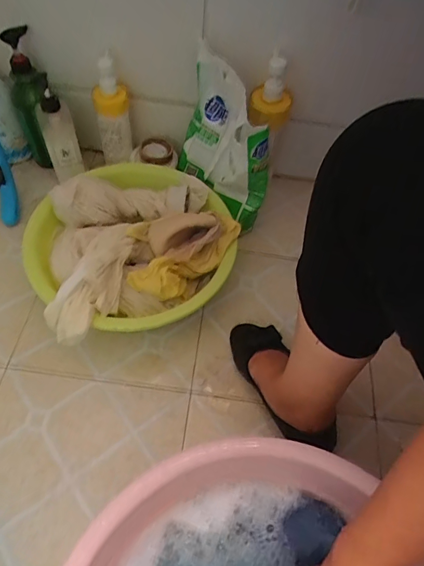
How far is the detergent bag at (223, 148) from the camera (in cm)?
77.5
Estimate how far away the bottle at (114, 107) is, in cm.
82.5
